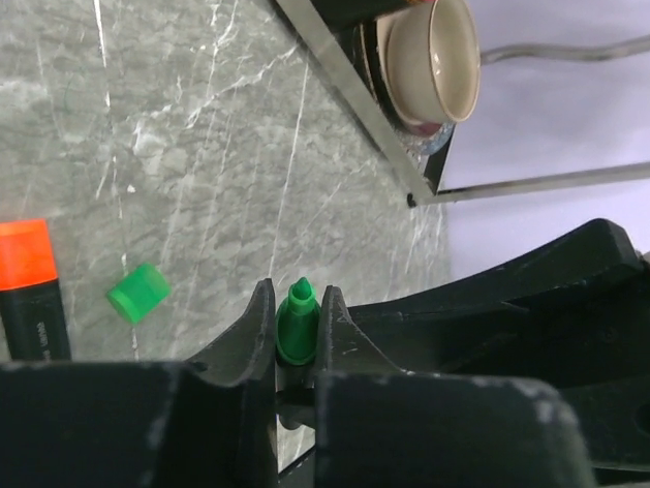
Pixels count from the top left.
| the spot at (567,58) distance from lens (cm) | 57.3 |
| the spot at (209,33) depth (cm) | 31.5 |
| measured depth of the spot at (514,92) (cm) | 69.6 |
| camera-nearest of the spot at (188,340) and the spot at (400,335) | spot at (400,335) |
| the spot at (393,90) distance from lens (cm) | 46.1 |
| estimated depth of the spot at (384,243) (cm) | 53.8 |
